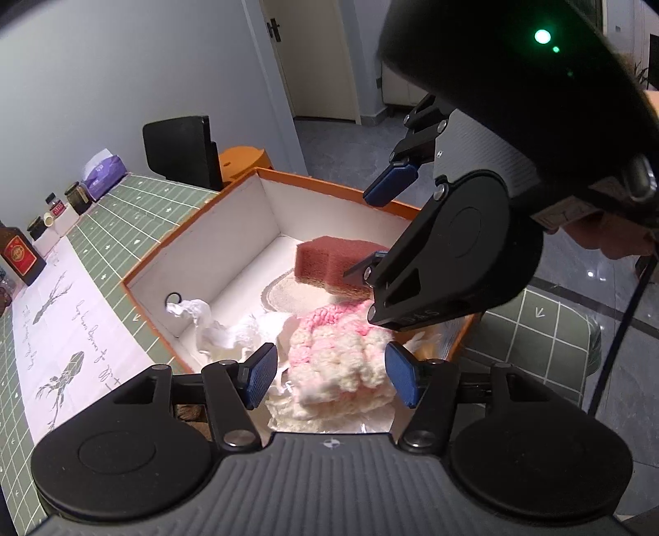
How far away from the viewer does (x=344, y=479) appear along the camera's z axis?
0.048m

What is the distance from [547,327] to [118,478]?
1.145 feet

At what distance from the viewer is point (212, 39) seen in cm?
93.1

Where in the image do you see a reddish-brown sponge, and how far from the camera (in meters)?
[329, 259], 0.224 meters

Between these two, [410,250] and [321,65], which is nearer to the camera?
[410,250]

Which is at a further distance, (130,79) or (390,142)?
(390,142)

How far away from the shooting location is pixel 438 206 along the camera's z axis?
11.4cm

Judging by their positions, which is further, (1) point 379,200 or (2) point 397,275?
(1) point 379,200

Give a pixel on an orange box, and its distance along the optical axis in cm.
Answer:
(197, 218), 31.9 cm

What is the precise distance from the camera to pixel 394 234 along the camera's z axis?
0.296 m

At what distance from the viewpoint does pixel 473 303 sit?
0.294 ft

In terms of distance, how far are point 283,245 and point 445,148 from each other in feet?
1.063

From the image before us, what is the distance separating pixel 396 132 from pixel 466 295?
2421mm

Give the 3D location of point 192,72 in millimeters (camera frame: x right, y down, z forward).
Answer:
(-555, -811, 945)

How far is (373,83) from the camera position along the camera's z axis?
2127 millimetres

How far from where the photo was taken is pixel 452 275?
93mm

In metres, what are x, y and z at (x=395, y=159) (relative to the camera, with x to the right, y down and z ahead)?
(0.040, -0.071, 0.178)

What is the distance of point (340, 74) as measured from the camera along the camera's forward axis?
2105mm

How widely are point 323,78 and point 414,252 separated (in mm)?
2663
